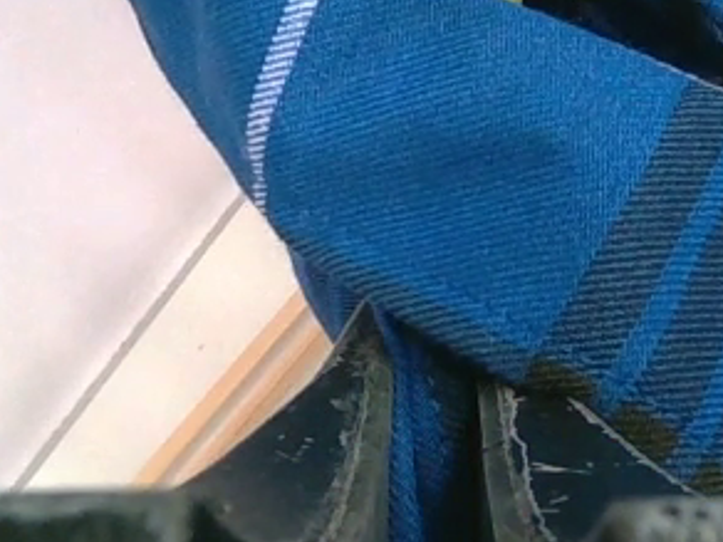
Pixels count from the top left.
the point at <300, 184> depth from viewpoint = 11.6 centimetres
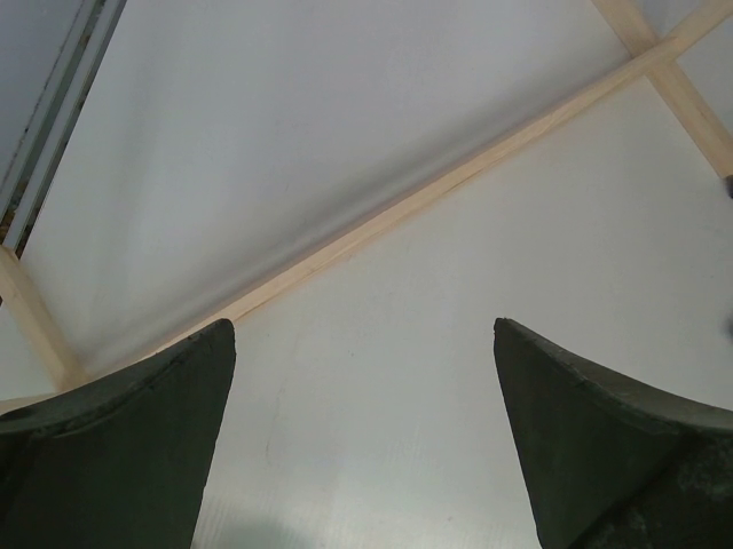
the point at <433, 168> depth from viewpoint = 39.6 centimetres
